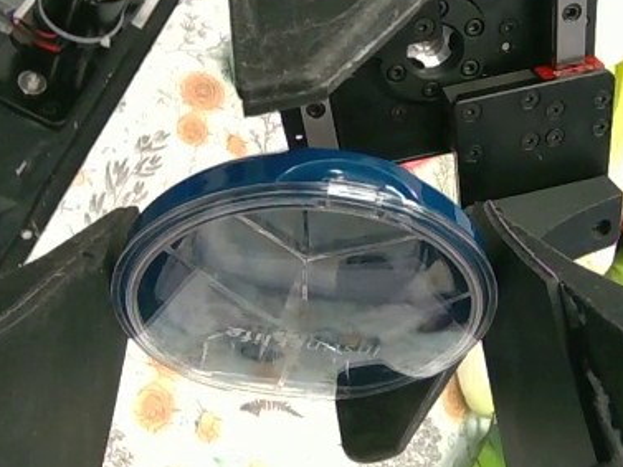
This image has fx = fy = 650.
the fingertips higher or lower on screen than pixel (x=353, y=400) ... higher
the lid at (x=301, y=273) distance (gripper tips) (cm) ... 3
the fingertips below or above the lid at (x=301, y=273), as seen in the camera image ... above
